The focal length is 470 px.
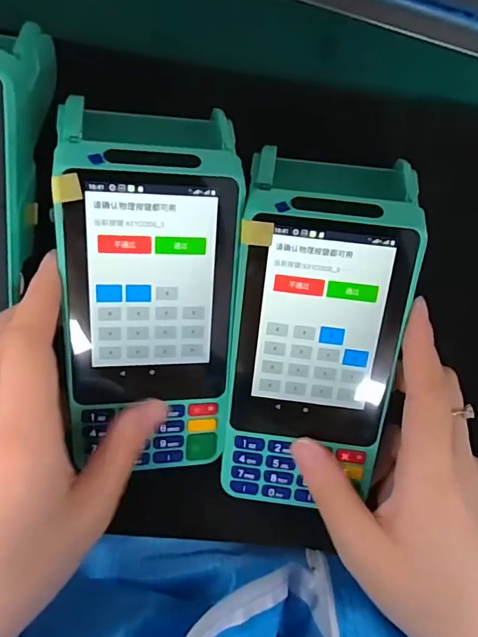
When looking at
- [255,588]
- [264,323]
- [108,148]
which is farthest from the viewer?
[255,588]

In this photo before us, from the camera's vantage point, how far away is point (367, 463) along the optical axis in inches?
8.84

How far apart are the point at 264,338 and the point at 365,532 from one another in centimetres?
9.3

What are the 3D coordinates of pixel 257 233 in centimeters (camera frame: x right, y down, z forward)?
(0.8, -3.5, 19.7)

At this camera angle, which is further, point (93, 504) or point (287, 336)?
point (287, 336)

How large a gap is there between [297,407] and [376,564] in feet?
0.239

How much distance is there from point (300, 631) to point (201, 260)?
23.8 centimetres

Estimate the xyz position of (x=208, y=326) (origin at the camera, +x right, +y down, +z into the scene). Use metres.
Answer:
(-0.014, 0.004, 0.215)

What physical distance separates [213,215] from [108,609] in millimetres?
208

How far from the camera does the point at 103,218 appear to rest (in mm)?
187

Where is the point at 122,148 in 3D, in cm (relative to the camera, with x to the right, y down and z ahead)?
(-4.6, -6.7, 18.7)

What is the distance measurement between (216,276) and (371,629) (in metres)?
0.192

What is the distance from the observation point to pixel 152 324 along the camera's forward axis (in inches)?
8.20

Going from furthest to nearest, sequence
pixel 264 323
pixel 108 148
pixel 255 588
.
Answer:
pixel 255 588
pixel 264 323
pixel 108 148

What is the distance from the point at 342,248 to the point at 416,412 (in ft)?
0.247

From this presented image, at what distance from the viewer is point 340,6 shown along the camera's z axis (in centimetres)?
26.7

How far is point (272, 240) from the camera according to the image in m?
0.198

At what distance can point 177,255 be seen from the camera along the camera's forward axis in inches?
7.88

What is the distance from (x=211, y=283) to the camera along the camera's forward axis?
0.682 ft

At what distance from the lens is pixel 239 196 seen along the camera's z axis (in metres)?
0.196

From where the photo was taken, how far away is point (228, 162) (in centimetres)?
19.5

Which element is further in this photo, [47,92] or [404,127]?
[404,127]

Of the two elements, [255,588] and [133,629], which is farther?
[255,588]
